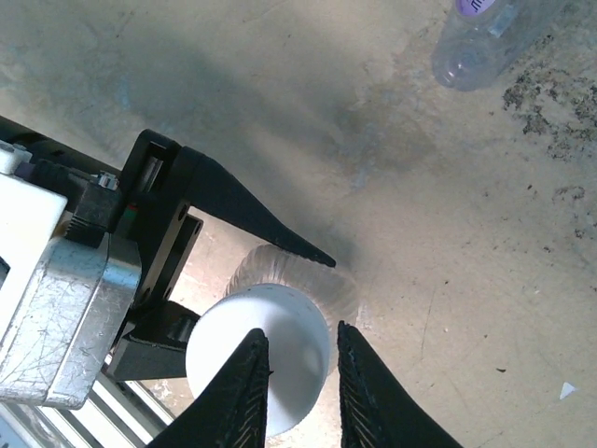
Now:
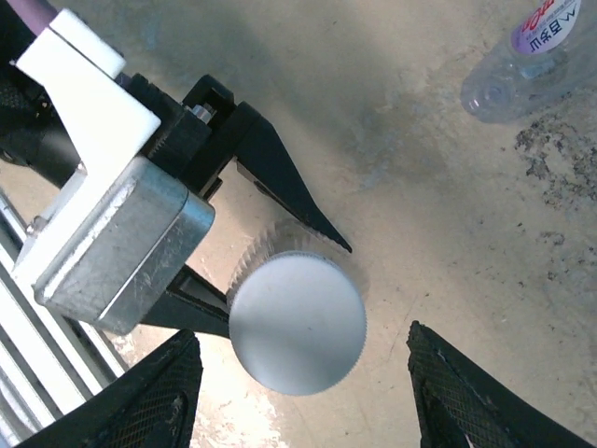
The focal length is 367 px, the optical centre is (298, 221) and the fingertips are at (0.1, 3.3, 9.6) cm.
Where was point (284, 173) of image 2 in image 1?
[241, 204]
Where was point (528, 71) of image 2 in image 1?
[495, 27]
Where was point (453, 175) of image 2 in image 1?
[445, 153]
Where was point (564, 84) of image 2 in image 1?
[536, 29]
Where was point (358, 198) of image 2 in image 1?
[352, 200]
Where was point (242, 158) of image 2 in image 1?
[193, 201]
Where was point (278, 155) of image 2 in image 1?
[230, 188]
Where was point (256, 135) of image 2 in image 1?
[202, 176]
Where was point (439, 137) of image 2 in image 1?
[421, 119]
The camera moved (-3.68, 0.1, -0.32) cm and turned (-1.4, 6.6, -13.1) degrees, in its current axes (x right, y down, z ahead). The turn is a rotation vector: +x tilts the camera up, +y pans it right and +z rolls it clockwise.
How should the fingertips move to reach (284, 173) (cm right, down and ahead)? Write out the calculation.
In image 1: (241, 204)
Lens distortion: small
With the camera's turn undone = (241, 204) rotated by (1.4, -6.6, 13.1) degrees = (204, 177)
Parallax in x = 204 - 284 = -80 px
Pixels from centre = 204 - 298 = -94 px
Depth = (focal length * move right - pixels from centre * move ahead) / parallax = (367 * (-3.68) - (-94) * (-0.32)) / (-80) = (-1350.56 - 30.08) / (-80) = -1380.64 / (-80) = 17.3 cm
Right of the camera = (x - centre x) * depth / focal length = (284 - 298) * 17.3 / 367 = -0.7 cm
Down from the camera = (y - centre y) * depth / focal length = (173 - 221) * 17.3 / 367 = -2.3 cm
From the fingertips = (right, down, depth) - fingertips = (-0.7, -2.3, 17.3) - (0.1, 3.3, 9.6) = (-0.8, -5.6, 7.7) cm
If I closed now, would that point be between the fingertips? no
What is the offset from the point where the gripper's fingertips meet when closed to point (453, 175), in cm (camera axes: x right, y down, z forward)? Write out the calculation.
In image 1: (445, 153)
Lens distortion: small
With the camera's turn undone = (445, 153) rotated by (1.4, -6.6, 13.1) degrees = (411, 176)
Parallax in x = 411 - 453 = -42 px
Pixels from centre = 411 - 298 = 113 px
Depth = (focal length * move right - pixels from centre * move ahead) / parallax = (367 * (-3.68) - 113 * (-0.32)) / (-42) = (-1350.56 - (-36.16)) / (-42) = -1314.4 / (-42) = 31.3 cm
Right of the camera ~ 13.3 cm
Down from the camera ~ -4.0 cm
From the fingertips = (right, down, depth) - fingertips = (13.3, -4.0, 31.3) - (0.1, 3.3, 9.6) = (13.2, -7.3, 21.7) cm
If I closed now, would that point be between the fingertips? no
